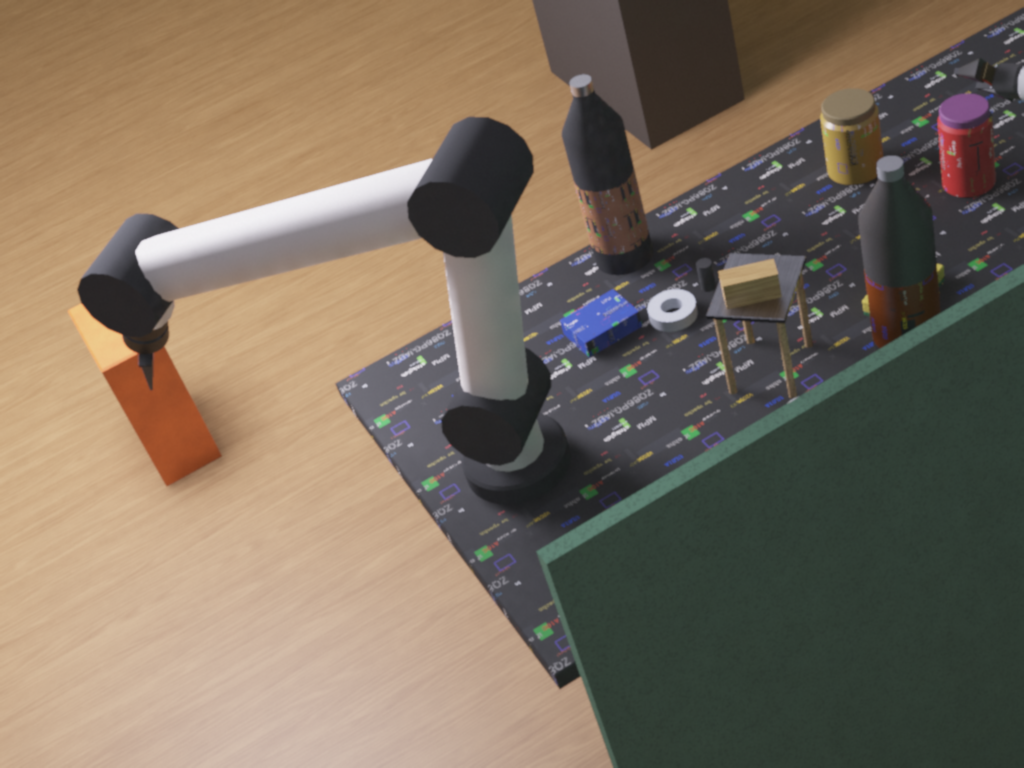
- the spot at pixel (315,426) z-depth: 10.6 feet.
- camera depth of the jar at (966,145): 7.3 feet.
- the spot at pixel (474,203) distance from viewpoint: 5.7 feet.
